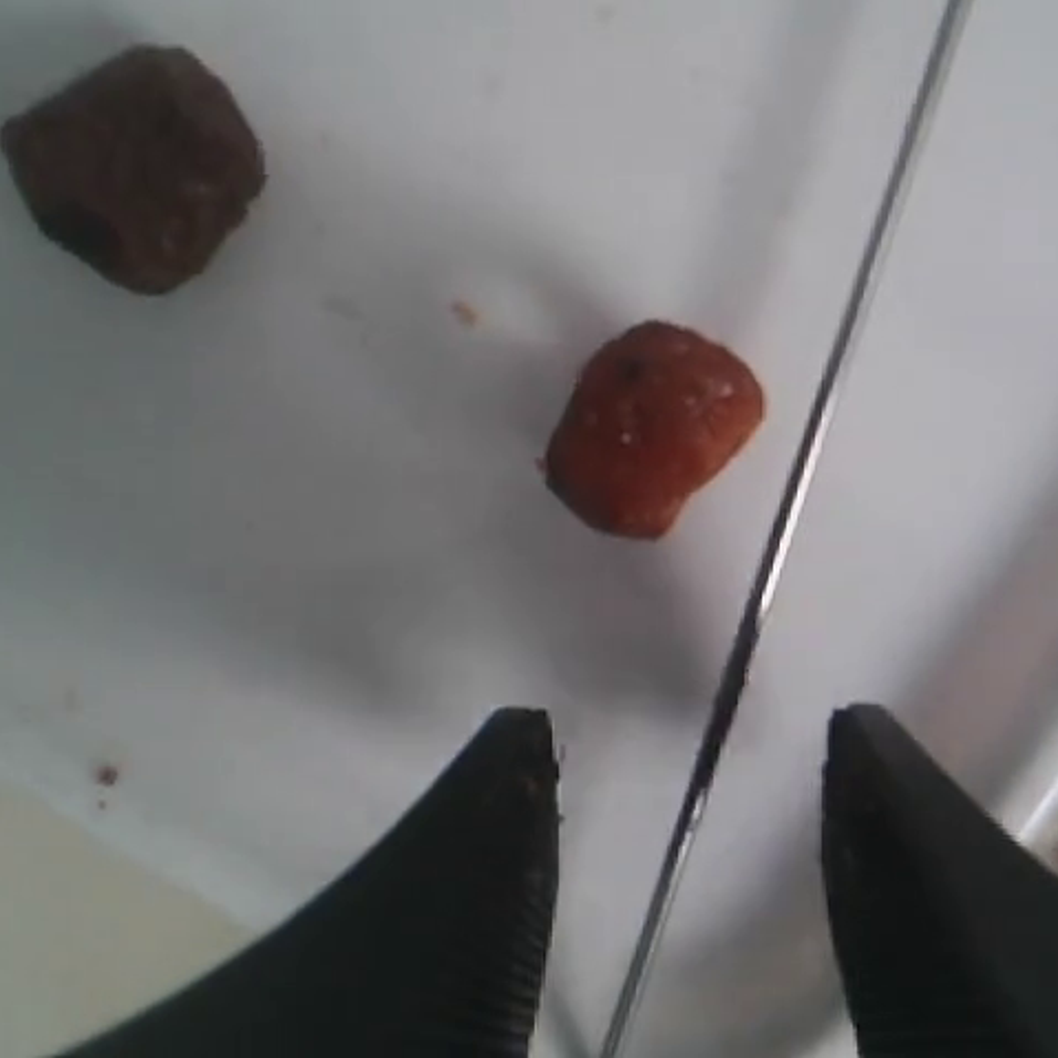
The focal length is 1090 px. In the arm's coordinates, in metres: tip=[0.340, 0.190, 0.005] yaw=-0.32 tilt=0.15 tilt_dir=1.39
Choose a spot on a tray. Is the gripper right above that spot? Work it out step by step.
Tray: pixel (279, 551)
Where the gripper would land: (694, 721)
Offset right in the picture ≈ -0.051 m
Offset up in the picture ≈ 0.021 m
Picture right, in the arm's axes = (cos(yaw), sin(yaw)) = (cos(-0.32), sin(-0.32)) = (0.949, -0.315)
Picture up, in the arm's axes = (-sin(yaw), cos(yaw)) = (0.315, 0.949)
Move = offset right × picture right + offset up × picture up = -0.051 × (0.949, -0.315) + 0.021 × (0.315, 0.949) = (-0.042, 0.036) m
Target = tip + move = (0.340, 0.190) + (-0.042, 0.036) = (0.298, 0.226) m
Length of the move = √((-0.042)² + 0.036²) = 0.055 m
Lined up (within 0.02 m)? 0.055 ≥ 0.02, so no
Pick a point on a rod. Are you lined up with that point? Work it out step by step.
Rod: pixel (946, 36)
Where the gripper would land: (694, 721)
Offset right in the picture ≈ 0.027 m
Offset up in the picture ≈ 0.083 m
Picture right, in the arm's axes = (cos(yaw), sin(yaw)) = (cos(-0.32), sin(-0.32)) = (0.949, -0.315)
Picture up, in the arm's axes = (-sin(yaw), cos(yaw)) = (0.315, 0.949)
Move = offset right × picture right + offset up × picture up = 0.027 × (0.949, -0.315) + 0.083 × (0.315, 0.949) = (0.052, 0.070) m
Target = tip + move = (0.340, 0.190) + (0.052, 0.070) = (0.392, 0.260) m
Length of the move = √(0.052² + 0.070²) = 0.087 m
Lined up (within 0.02 m)? 0.087 ≥ 0.02, so no
